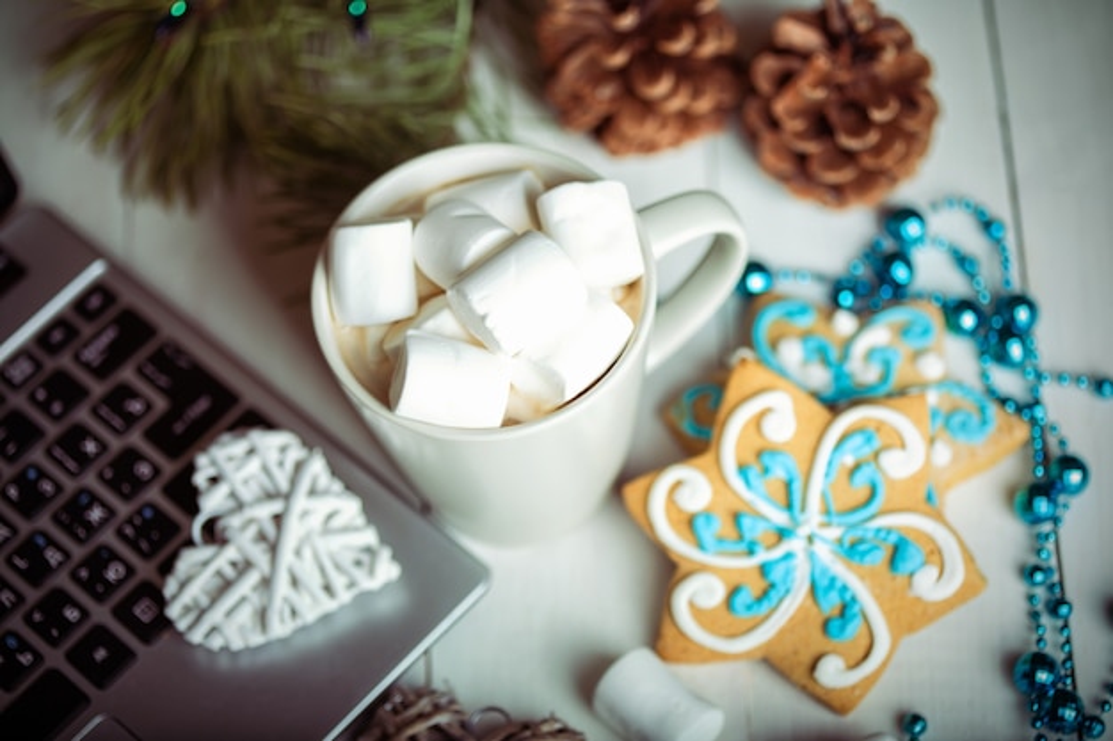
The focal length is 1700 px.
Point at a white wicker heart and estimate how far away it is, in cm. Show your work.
Pixel: (271, 544)
Edge pixels: (196, 642), (328, 464)
Apparent span = √((328 − 196)² + (642 − 464)²) = 222 px
Actual span ≈ 6.1 cm
Depth = focal length × actual span / apparent span = 1700 × 6.1 / 222 = 46.7 cm
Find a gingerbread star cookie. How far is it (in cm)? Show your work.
Pixel: (845, 381)
Edge pixels: (692, 384), (1026, 427)
Apparent span = √((1026 − 692)² + (427 − 384)²) = 337 px
Actual span ≈ 10.3 cm
Depth = focal length × actual span / apparent span = 1700 × 10.3 / 337 = 52.0 cm
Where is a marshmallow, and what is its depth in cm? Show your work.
Pixel: (520, 295)
Edge pixels: (457, 317), (578, 274)
Apparent span = √((578 − 457)² + (317 − 274)²) = 128 px
Actual span ≈ 3.1 cm
Depth = focal length × actual span / apparent span = 1700 × 3.1 / 128 = 41.2 cm
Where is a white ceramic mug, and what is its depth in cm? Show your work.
Pixel: (582, 429)
Edge pixels: (443, 521), (696, 191)
Apparent span = √((696 − 443)² + (521 − 191)²) = 416 px
Actual span ≈ 11.1 cm
Depth = focal length × actual span / apparent span = 1700 × 11.1 / 416 = 45.4 cm
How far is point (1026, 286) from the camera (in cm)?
53.7
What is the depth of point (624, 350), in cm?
42.7
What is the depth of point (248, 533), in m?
0.468
